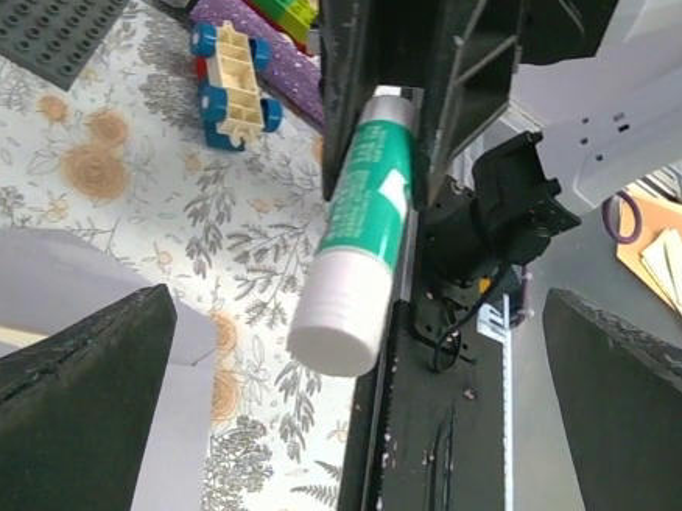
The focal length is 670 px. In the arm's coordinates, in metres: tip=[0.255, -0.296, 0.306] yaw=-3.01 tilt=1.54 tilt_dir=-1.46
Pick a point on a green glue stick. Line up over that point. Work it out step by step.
Green glue stick: at (338, 327)
Where the gripper would land: (353, 303)
Gap right in the image: about -0.006 m
Gap up in the image: about -0.010 m
Image right, in the arm's axes = (cos(yaw), sin(yaw)) = (cos(-3.01), sin(-3.01)) = (-0.991, -0.131)
Image up, in the arm's axes = (-sin(yaw), cos(yaw)) = (0.131, -0.991)
Move = gap right * image right + gap up * image up = -0.006 * (-0.991, -0.131) + (-0.010) * (0.131, -0.991) = (0.005, 0.011) m
Target = tip + move = (0.255, -0.296) + (0.005, 0.011) = (0.260, -0.285) m
Length of the move = sqrt(0.005^2 + 0.011^2) = 0.012 m
Already lined up (within 0.02 m)? 0.012 < 0.02, so yes
